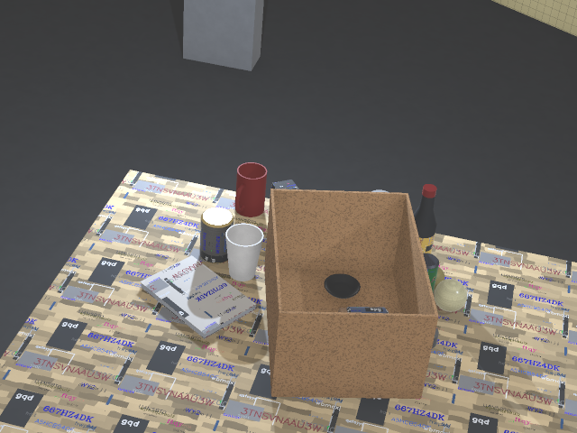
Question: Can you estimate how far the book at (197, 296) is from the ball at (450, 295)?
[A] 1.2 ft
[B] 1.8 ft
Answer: [B] 1.8 ft

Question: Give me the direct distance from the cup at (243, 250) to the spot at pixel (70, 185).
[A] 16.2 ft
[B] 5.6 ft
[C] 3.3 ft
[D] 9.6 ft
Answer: [B] 5.6 ft

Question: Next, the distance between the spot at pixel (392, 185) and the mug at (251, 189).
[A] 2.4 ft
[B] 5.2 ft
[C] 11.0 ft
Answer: [B] 5.2 ft

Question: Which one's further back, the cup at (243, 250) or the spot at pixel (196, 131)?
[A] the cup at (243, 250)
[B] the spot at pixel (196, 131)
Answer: [B] the spot at pixel (196, 131)

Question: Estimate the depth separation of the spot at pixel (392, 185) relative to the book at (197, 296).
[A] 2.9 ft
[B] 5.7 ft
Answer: [B] 5.7 ft

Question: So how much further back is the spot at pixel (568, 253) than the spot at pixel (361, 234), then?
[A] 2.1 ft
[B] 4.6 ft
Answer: [B] 4.6 ft

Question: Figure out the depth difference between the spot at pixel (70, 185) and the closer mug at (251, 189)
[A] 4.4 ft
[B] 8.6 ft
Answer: [A] 4.4 ft

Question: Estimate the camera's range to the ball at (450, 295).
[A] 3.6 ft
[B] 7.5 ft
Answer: [B] 7.5 ft

